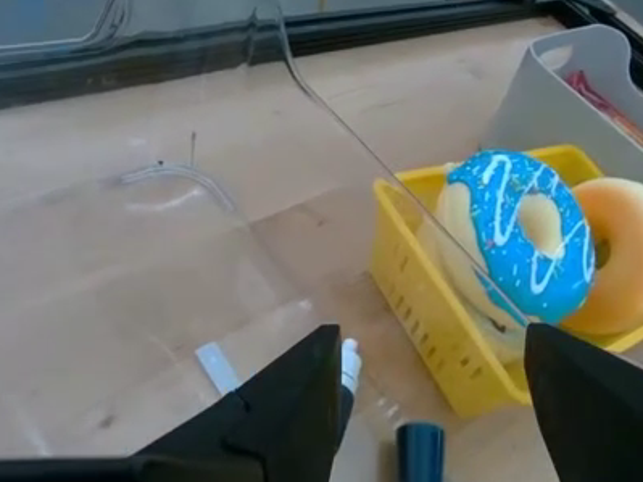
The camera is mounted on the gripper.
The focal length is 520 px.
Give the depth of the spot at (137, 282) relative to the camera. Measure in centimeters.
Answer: About 23.6 centimeters.
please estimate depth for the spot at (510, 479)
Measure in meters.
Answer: About 0.220 meters.
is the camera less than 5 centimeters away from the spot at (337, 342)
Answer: No.
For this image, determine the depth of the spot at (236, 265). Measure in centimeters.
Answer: About 25.3 centimeters.
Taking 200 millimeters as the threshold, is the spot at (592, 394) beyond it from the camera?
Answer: No.
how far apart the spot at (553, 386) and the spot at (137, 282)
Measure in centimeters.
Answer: About 19.1 centimeters.
